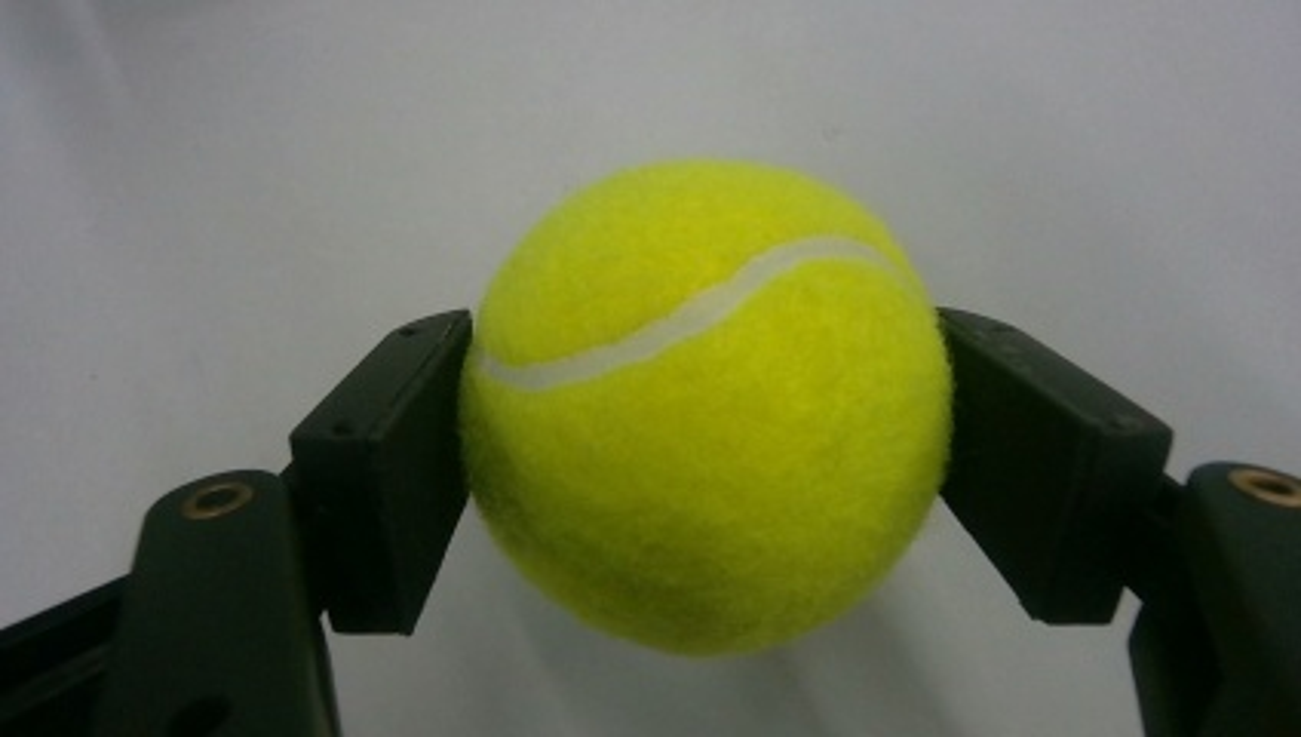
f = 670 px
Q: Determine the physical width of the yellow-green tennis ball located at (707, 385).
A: ~2.5 inches
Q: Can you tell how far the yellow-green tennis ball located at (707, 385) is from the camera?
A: ~2.8 inches
